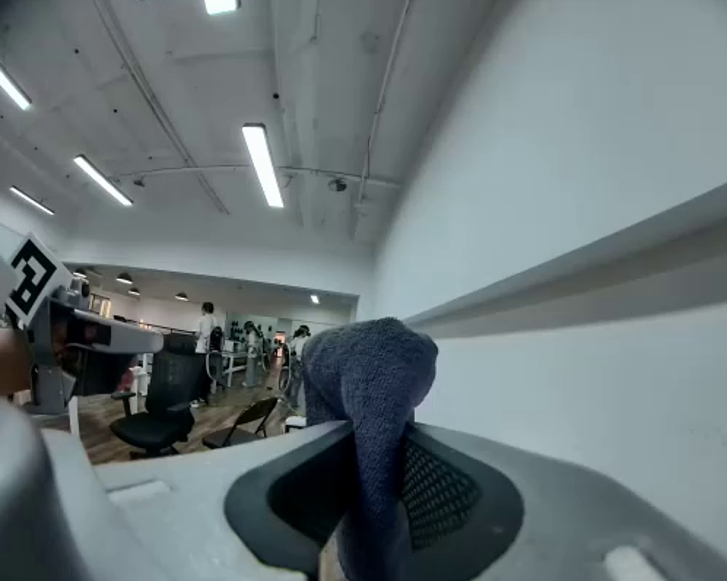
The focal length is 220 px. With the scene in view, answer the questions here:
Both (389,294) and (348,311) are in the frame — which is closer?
(389,294)

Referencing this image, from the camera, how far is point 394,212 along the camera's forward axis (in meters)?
2.47

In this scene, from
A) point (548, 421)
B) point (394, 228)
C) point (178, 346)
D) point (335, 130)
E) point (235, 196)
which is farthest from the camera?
point (235, 196)

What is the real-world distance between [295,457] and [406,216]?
205.1 centimetres

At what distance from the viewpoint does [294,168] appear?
7.339 feet

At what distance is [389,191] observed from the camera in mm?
2434

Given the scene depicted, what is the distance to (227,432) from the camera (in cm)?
122.6

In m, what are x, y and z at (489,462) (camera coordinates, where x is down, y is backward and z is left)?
(0.055, -0.052, -0.041)

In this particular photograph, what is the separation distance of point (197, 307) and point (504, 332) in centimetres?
551.7

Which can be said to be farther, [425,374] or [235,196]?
[235,196]

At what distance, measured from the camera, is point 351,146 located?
1.95m

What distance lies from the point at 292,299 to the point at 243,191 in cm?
234.1

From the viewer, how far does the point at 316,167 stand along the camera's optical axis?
223.9 centimetres

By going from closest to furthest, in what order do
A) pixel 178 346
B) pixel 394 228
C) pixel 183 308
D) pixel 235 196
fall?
pixel 178 346
pixel 394 228
pixel 235 196
pixel 183 308

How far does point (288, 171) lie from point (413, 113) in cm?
143.1

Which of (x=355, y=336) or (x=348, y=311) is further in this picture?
(x=348, y=311)

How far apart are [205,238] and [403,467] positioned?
14.296 feet

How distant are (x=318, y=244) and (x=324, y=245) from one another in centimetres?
9.7

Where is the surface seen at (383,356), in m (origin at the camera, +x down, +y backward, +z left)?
(0.029, -0.094, -0.009)

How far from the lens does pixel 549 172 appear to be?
440 millimetres

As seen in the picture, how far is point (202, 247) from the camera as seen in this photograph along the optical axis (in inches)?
130.66

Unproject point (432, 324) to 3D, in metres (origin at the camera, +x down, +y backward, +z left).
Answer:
(0.231, -1.448, -0.475)

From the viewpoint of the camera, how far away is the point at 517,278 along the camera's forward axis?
2.039ft
